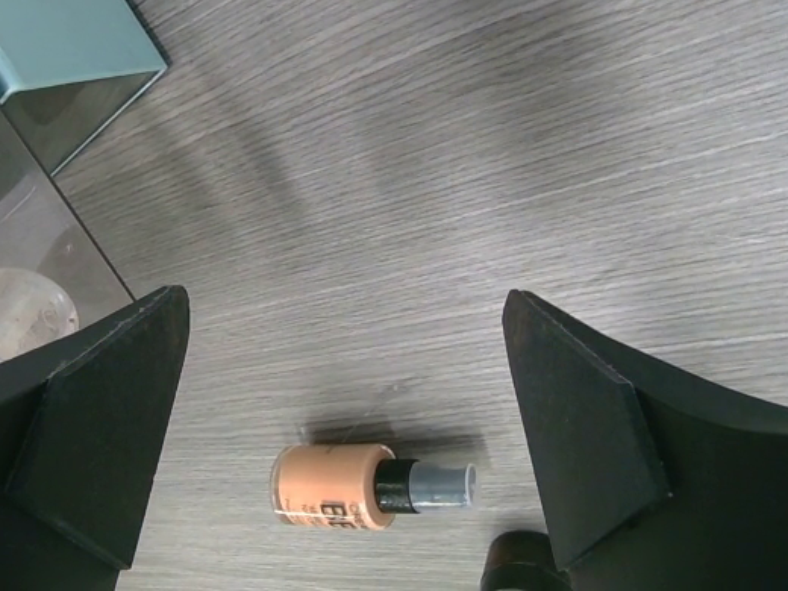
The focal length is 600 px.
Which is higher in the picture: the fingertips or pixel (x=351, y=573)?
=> the fingertips
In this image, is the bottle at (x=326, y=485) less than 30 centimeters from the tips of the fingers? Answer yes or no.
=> yes
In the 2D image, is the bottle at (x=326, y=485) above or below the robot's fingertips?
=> below
